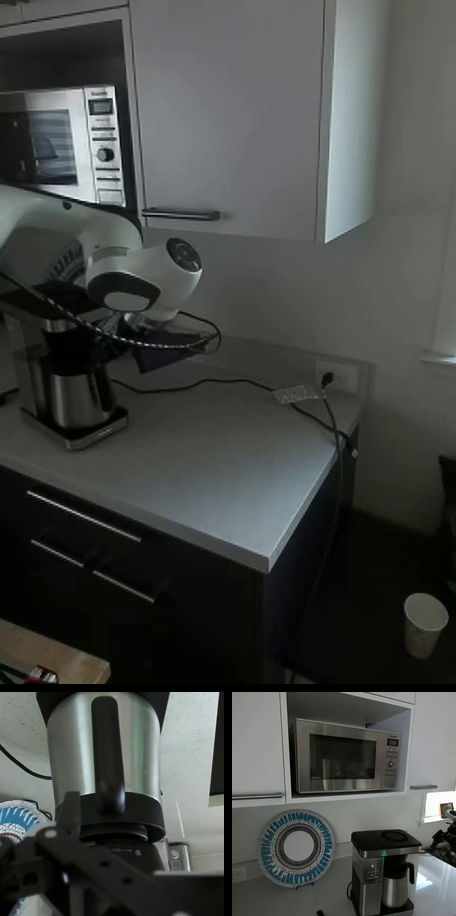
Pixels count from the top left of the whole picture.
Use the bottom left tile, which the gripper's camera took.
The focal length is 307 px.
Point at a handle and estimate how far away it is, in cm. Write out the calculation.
Pixel: (107, 754)
Edge pixels: (103, 696), (112, 813)
Apparent size = √((112 - 103)² + (813 - 696)²) = 117 px
Physical size ≈ 11.9 cm
Depth = focal length × physical size / apparent size = 307 × 11.9 / 117 = 31.2 cm
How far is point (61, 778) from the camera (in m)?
0.354
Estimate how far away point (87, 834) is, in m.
0.298
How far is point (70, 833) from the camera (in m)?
0.123
